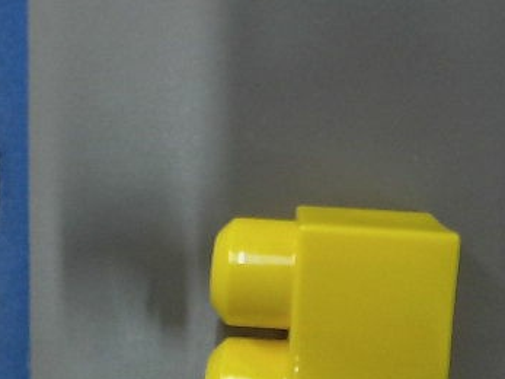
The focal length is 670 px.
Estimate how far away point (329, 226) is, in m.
0.160
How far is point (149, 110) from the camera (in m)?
0.182
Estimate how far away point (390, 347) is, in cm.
15.9
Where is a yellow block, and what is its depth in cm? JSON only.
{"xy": [344, 363], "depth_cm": 15.9}
